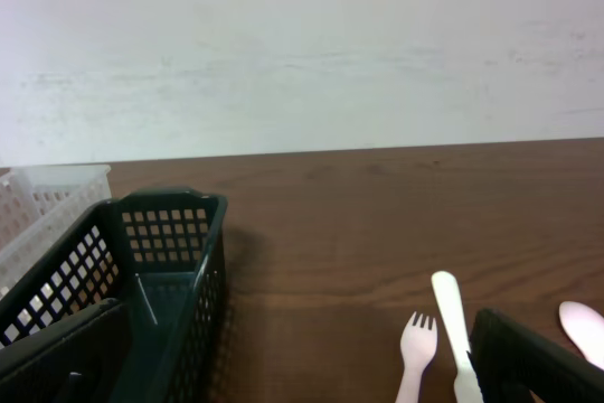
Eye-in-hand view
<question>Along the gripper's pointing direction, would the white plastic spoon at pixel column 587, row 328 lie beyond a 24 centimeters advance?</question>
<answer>nope</answer>
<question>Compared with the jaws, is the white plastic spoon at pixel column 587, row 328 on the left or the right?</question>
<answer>I'd say right.</answer>
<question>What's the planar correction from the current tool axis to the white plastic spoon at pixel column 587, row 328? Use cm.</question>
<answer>Shift 22.4 centimeters to the right and 13.5 centimeters down.</answer>
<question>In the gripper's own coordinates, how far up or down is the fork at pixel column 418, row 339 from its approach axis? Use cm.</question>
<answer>The TCP, moving up or down in the tool frame to center on the fork at pixel column 418, row 339, needs to go 14.0 centimeters down.</answer>
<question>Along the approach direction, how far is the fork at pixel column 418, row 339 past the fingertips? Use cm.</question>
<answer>Approximately 13.5 centimeters.</answer>
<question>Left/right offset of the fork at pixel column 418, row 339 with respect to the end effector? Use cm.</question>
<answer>Around 9.2 centimeters to the right.</answer>
